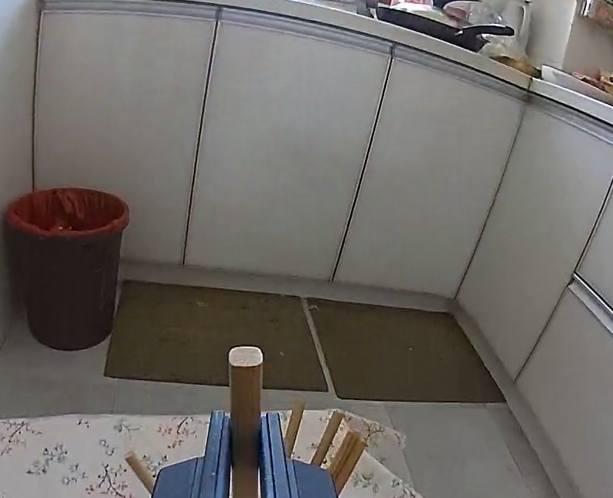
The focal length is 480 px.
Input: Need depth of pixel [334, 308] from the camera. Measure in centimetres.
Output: 135.0 centimetres.
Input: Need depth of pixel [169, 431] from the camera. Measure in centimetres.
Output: 50.3 centimetres.
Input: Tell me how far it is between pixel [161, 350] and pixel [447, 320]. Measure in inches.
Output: 34.6 inches.
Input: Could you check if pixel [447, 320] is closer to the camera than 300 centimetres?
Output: Yes.
